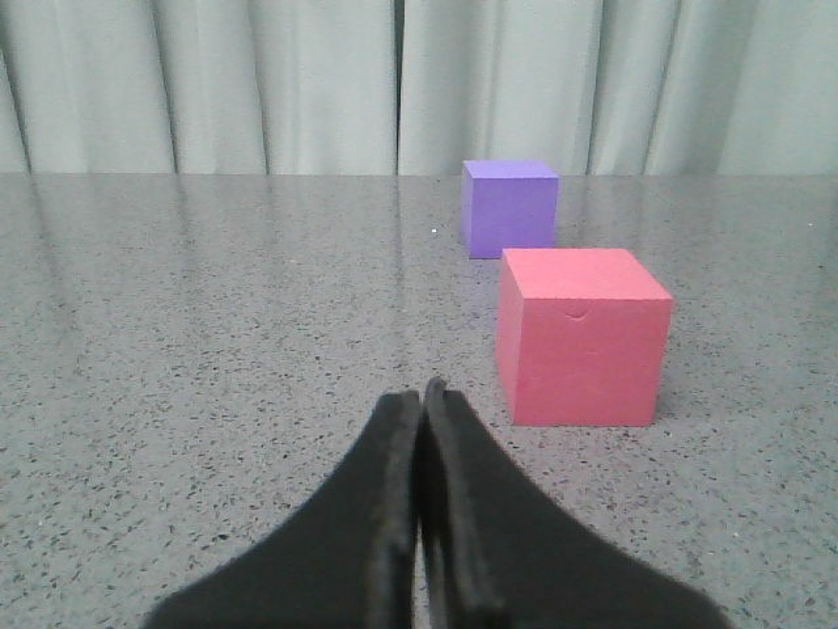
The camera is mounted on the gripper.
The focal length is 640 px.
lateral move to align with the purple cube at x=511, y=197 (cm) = right by 6.9
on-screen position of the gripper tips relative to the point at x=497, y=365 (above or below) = below
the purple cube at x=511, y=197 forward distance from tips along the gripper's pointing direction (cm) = 34.4
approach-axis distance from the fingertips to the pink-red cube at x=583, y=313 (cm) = 13.9
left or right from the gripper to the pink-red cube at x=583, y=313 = right
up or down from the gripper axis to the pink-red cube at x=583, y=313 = down
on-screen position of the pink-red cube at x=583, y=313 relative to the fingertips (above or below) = above
